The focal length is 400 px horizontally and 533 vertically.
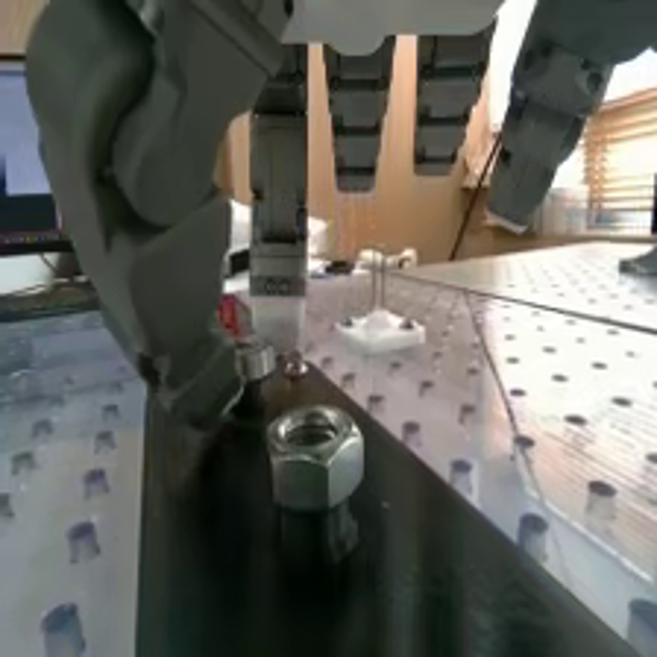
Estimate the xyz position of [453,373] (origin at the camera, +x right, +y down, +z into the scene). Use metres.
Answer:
(0.054, 0.016, 0.179)

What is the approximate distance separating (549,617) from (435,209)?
129.50 inches

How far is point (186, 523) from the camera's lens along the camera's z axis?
0.090 m

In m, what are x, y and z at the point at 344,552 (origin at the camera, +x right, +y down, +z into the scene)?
(0.002, 0.034, 0.079)

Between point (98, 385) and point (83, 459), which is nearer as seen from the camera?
point (83, 459)

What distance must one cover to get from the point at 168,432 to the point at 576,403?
0.143 m

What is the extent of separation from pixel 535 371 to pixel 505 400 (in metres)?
0.035

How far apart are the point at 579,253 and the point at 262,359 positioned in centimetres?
52.8

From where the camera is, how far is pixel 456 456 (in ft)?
0.398

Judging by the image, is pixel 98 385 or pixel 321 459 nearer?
pixel 321 459

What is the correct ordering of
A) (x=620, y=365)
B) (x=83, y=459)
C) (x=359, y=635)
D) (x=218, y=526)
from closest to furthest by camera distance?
(x=359, y=635) < (x=218, y=526) < (x=83, y=459) < (x=620, y=365)

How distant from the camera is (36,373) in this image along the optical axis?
0.218 meters

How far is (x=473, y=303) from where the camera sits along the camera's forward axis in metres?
0.299

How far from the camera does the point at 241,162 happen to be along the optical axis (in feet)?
7.849

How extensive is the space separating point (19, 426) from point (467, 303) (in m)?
0.270

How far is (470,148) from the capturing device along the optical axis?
3280 millimetres

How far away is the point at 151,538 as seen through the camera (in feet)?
0.285

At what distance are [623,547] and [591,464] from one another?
3.0 cm

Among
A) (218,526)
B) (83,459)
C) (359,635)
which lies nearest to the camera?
(359,635)

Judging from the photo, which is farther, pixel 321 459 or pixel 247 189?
pixel 247 189

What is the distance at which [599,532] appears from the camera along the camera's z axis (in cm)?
9.0

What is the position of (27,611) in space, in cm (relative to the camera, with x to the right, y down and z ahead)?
(-6.2, 4.3, 8.1)

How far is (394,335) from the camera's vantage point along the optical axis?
0.211 metres
